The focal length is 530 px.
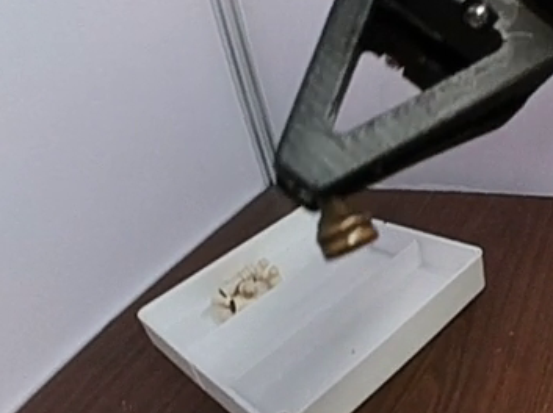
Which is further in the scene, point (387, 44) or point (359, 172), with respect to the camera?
point (387, 44)

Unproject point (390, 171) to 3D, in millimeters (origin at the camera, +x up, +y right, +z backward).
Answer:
(9, 28, -127)

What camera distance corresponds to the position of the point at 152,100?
75.4 centimetres

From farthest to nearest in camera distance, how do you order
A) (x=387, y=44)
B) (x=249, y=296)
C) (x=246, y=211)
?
(x=246, y=211)
(x=249, y=296)
(x=387, y=44)

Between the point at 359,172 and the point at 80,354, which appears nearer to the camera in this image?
the point at 359,172

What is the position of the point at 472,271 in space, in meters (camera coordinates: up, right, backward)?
(-0.061, 0.185, -0.472)

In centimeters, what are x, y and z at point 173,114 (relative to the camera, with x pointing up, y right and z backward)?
(13.8, -15.8, -78.5)

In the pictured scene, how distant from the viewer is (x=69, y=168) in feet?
2.137

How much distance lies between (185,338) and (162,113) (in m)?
0.354

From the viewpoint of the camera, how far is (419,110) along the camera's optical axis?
12.3 centimetres

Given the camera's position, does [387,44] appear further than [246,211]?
No

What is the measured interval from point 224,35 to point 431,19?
77.9cm

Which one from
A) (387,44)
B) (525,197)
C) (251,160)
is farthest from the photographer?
(251,160)

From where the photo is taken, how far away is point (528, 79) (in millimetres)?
119

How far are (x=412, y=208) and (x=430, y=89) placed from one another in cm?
58.6

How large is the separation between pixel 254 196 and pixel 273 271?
0.347 metres

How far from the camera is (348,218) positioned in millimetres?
124

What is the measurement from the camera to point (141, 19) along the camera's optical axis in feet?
2.408

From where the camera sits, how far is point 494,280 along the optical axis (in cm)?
49.8

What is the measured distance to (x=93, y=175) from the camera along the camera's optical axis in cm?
67.9

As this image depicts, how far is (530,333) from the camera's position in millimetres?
415

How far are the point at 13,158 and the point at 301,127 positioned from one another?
0.569 metres

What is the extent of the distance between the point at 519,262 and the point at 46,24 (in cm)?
63.8
